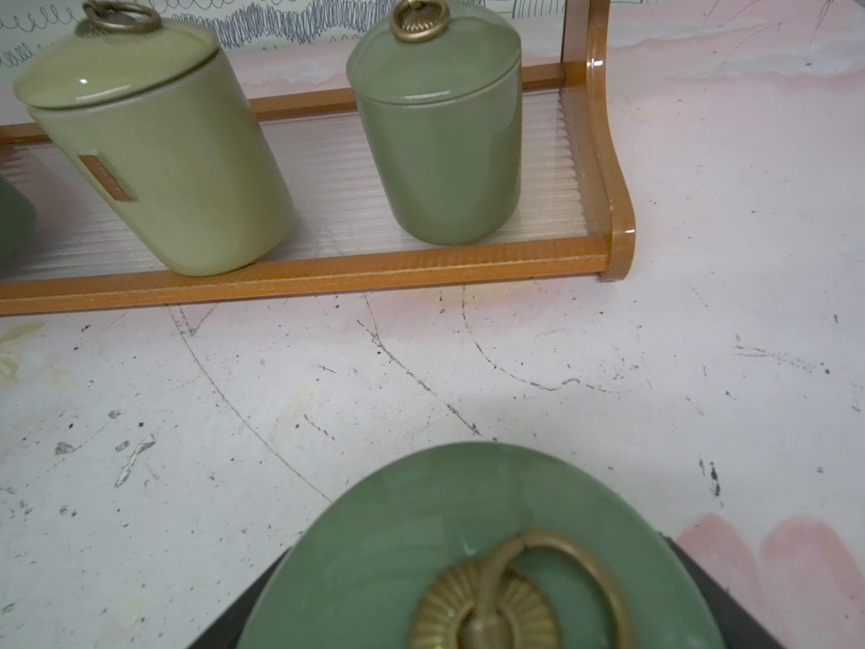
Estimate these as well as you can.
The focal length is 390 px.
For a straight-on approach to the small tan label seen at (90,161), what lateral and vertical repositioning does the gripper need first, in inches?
Move 6.3 inches to the left and 3.1 inches up.
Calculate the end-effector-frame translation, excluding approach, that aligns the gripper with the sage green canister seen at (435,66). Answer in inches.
Adjust 0.6 inches to the left and 4.3 inches up.
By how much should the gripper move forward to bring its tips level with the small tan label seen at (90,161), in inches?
4.4 inches in the pointing direction.
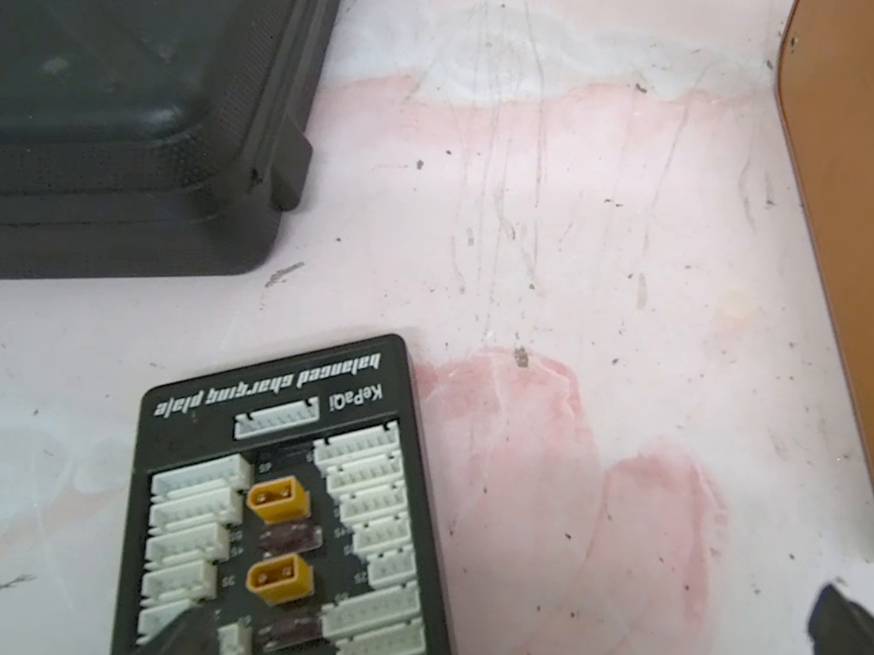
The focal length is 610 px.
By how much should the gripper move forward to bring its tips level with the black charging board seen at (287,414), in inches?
2.4 inches in the pointing direction.
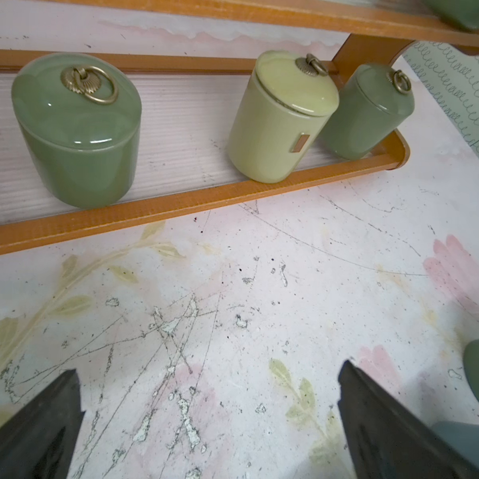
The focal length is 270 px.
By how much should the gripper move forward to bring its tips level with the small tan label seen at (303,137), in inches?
7.0 inches in the pointing direction.
